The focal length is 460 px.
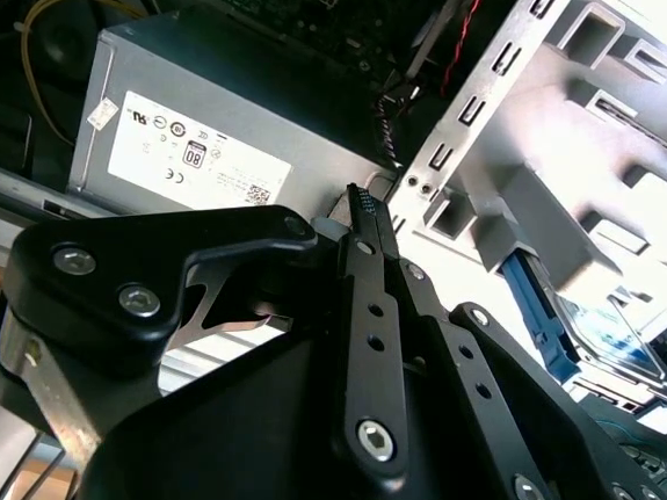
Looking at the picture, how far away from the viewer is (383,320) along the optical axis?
0.301 feet

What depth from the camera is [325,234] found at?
0.129m

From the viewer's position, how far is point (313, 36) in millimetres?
307

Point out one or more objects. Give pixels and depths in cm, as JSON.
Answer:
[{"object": "grey power supply", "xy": [225, 132], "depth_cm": 20.1}]

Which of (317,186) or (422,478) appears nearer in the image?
(422,478)

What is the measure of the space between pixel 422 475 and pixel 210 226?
63 mm

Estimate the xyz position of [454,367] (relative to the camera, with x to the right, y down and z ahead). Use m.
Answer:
(0.022, 0.022, 0.086)

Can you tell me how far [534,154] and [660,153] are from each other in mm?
96

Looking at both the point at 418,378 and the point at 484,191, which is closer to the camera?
the point at 418,378

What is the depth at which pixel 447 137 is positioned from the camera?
0.610ft

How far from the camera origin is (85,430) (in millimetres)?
63

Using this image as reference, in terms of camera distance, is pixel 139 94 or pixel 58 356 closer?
pixel 58 356

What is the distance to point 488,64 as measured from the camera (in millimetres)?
170

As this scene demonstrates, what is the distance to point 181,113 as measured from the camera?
197mm

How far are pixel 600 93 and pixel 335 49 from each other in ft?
0.596

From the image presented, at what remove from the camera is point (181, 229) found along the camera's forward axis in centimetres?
9.4

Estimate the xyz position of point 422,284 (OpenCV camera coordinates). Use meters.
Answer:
(0.023, 0.009, 0.121)

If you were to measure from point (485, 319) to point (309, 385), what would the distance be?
0.183ft
